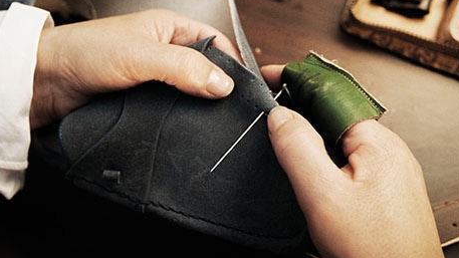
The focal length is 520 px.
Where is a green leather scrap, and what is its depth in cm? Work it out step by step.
Pixel: (328, 96)
Edge pixels: (285, 65), (376, 118)
Size in pixels = √((376 − 285)² + (118 − 65)²) = 105 px
True size ≈ 6.9 cm
Distance = focal length × true size / size in pixels = 520 × 6.9 / 105 = 34.2 cm
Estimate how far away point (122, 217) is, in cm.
44.3
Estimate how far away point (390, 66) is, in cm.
47.8
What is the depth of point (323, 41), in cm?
49.5
